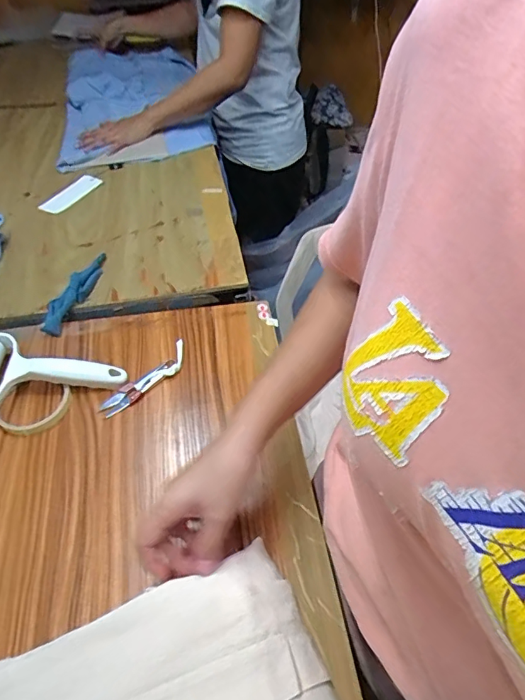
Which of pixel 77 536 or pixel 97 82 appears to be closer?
pixel 77 536

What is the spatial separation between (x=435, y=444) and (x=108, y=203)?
0.785m

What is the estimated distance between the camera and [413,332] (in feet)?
0.735

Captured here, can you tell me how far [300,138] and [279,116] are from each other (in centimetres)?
11.5

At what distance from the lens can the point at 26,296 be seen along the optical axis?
2.179 ft

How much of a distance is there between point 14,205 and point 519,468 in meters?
0.901

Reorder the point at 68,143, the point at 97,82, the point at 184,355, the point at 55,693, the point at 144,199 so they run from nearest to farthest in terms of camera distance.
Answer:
the point at 55,693
the point at 184,355
the point at 144,199
the point at 68,143
the point at 97,82

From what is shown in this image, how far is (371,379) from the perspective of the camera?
24.1 centimetres

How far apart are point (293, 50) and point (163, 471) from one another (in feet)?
3.345

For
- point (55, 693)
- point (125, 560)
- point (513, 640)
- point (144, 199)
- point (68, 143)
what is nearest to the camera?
point (513, 640)

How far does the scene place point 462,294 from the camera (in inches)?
7.99

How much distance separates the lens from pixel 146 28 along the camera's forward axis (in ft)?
4.635

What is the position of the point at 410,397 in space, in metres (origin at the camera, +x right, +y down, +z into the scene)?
(0.068, 0.022, 0.223)

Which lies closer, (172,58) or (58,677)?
(58,677)

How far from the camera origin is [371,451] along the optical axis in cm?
24.4

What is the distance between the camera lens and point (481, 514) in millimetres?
197

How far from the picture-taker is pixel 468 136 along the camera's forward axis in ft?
0.650

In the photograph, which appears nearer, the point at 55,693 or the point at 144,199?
the point at 55,693

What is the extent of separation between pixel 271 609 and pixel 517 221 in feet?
1.097

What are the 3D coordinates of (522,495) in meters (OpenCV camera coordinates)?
(0.098, 0.055, 0.183)

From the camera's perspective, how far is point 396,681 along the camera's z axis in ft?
1.118

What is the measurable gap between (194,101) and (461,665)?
1007 millimetres

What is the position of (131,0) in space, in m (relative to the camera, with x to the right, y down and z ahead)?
(-0.422, -1.122, 1.556)
